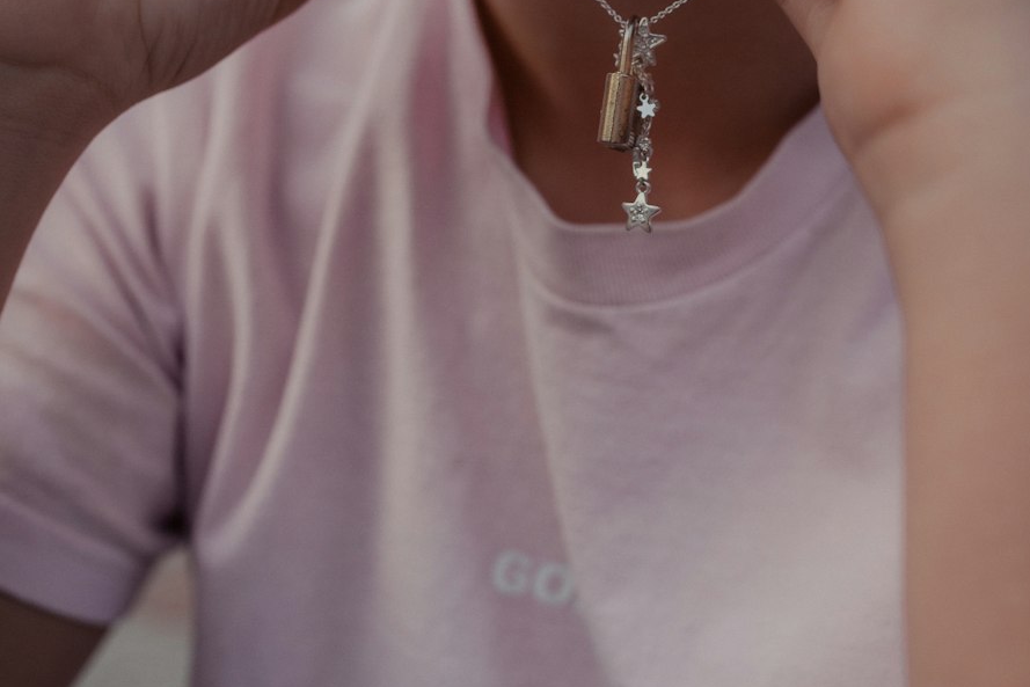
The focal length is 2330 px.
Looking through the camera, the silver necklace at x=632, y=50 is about 67.0 cm away.
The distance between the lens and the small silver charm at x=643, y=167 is 65.4 cm.
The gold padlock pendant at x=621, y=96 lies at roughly 65.5 cm from the camera.
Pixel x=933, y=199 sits 53.7 cm from the camera.
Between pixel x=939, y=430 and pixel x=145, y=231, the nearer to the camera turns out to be pixel x=939, y=430.
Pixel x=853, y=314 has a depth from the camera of 70.7 cm.
